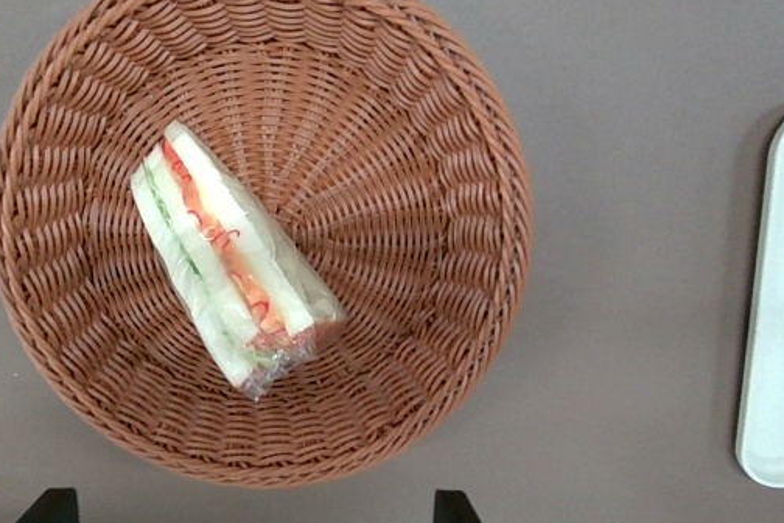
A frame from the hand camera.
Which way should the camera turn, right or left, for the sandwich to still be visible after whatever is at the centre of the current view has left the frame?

left

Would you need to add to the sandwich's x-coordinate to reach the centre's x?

yes

